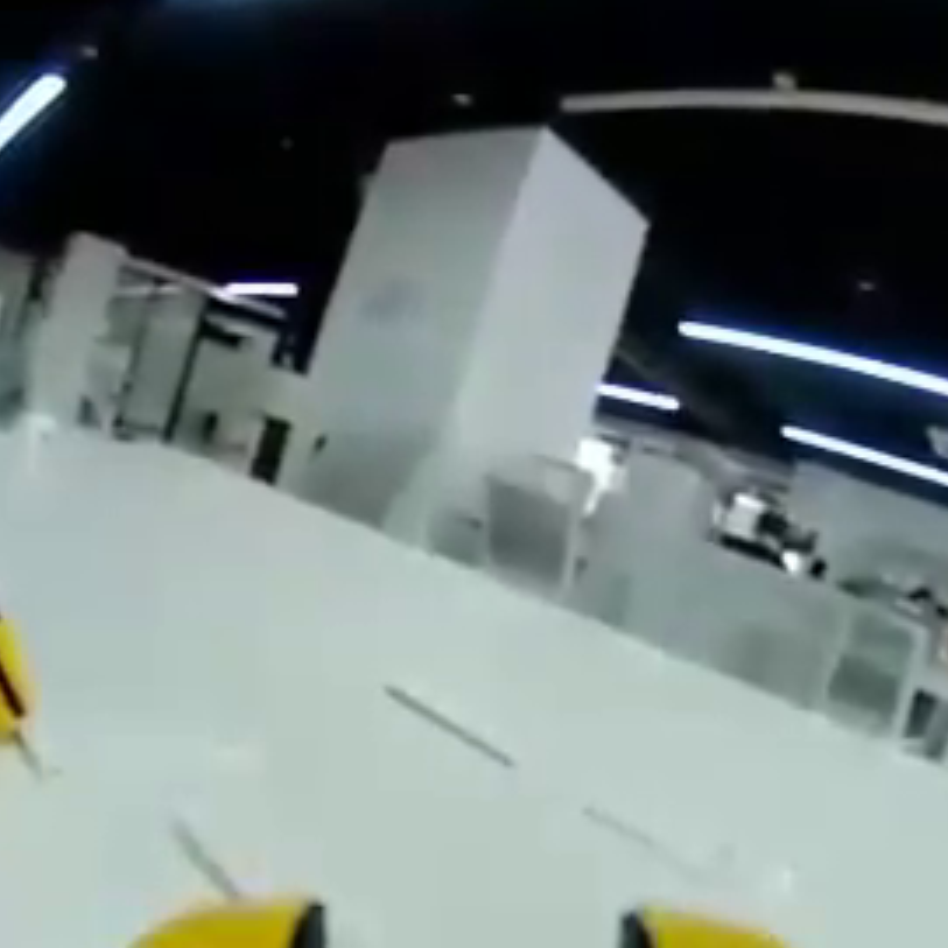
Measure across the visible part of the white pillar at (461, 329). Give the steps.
Real size ~ 125.5 cm
Opposite edges: (336, 292), (604, 372)
Apparent size = sqrt((604 - 336)**2 + (372 - 292)**2) = 280 px
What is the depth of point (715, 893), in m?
0.32
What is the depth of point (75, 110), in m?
3.20
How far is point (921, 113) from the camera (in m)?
1.68
